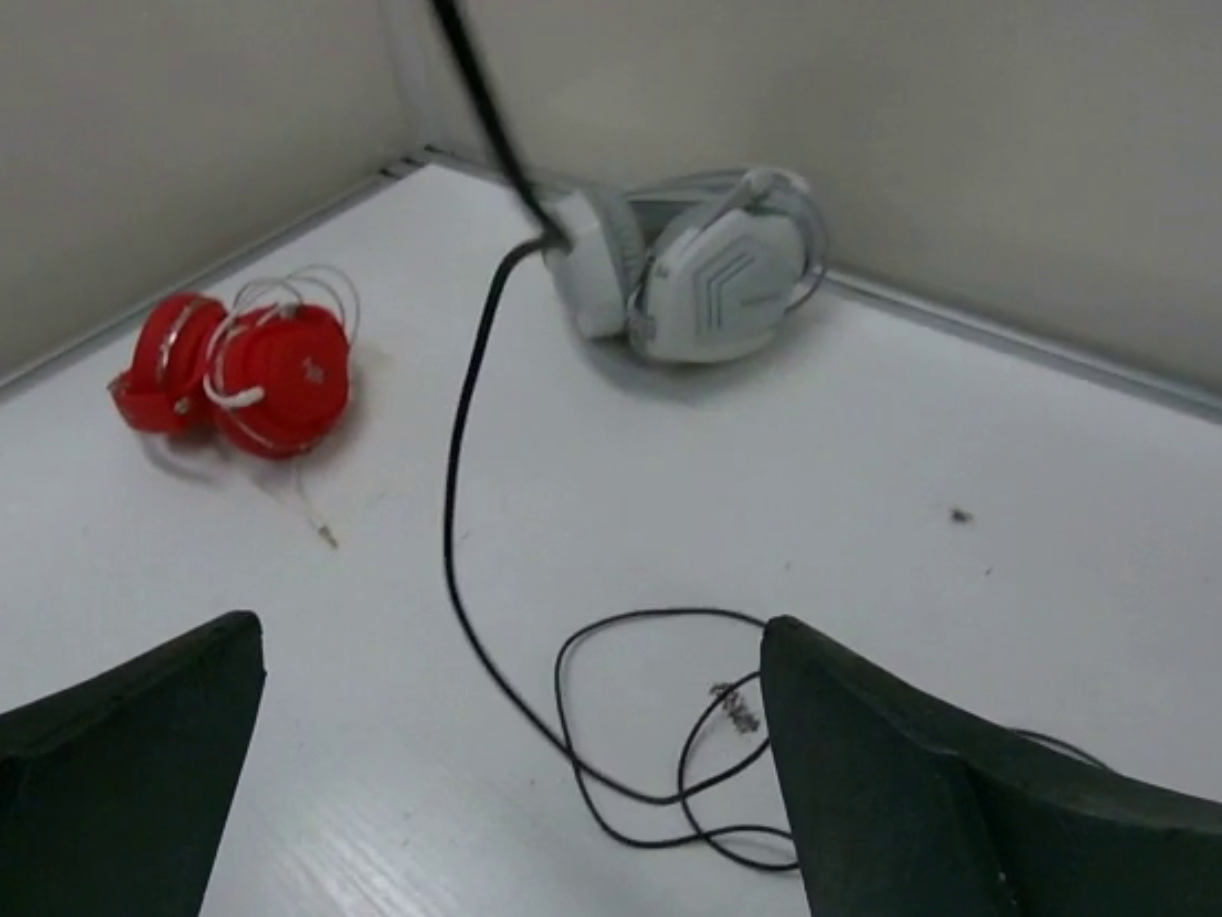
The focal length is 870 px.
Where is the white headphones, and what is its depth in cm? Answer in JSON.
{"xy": [690, 266], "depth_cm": 49.2}
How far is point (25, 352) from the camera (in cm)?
70.1
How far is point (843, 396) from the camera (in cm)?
52.3
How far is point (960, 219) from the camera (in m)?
0.554
